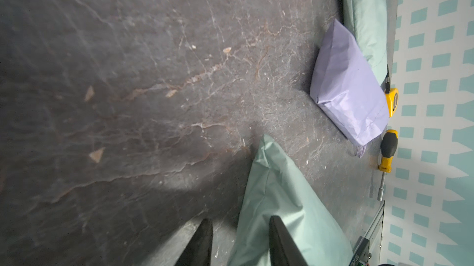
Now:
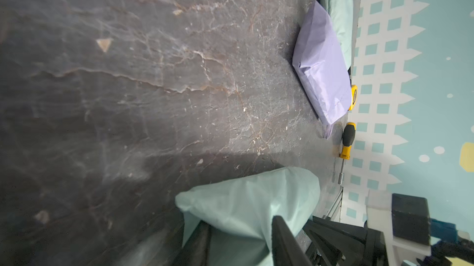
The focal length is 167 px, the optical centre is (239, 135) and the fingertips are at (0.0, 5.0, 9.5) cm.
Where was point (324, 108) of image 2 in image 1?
[353, 132]
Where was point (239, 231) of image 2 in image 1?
out of view
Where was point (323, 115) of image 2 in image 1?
[352, 138]
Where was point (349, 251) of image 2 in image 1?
out of view
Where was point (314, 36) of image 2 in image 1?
[334, 63]
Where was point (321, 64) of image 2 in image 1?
[345, 94]
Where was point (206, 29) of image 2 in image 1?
[205, 97]
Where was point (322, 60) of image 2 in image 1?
[345, 90]
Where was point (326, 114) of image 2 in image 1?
[356, 137]
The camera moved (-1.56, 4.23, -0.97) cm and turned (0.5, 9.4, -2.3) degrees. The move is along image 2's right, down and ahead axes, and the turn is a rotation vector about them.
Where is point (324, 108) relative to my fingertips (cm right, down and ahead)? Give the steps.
Same point in image 1: (353, 132)
Lens distortion: small
Corrected for the turn = (353, 132) rotated by (-0.5, -9.4, 2.3) degrees = (317, 137)
Shift in y = 137 - 108 = 29 px
Pixels from centre = 137 - 135 = 2 px
Depth = (focal length * move down - pixels from centre * move ahead) / shift = (167 * 4.23 - 2 * (-0.97)) / 29 = (706.41 - (-1.94)) / 29 = 708.35 / 29 = 24.4 cm
Right of the camera ≈ 12.4 cm
Down from the camera ≈ -3.7 cm
Offset = (right, down, depth) - fingertips = (12.4, -3.7, 24.4) - (0.0, 5.0, 9.5) = (12.4, -8.7, 14.9) cm
Is that point where the fingertips would close? no
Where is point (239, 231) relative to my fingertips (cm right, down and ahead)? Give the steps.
Same point in image 1: out of view, so can't triangulate
Depth by eye ≈ 9.6 cm
Right of the camera ≈ 0.0 cm
Down from the camera ≈ 5.3 cm
Offset = (right, down, depth) - fingertips = (0.0, 5.3, 9.6) - (0.0, 5.0, 9.5) = (0.0, 0.3, 0.1) cm
Is that point where the fingertips would close? yes
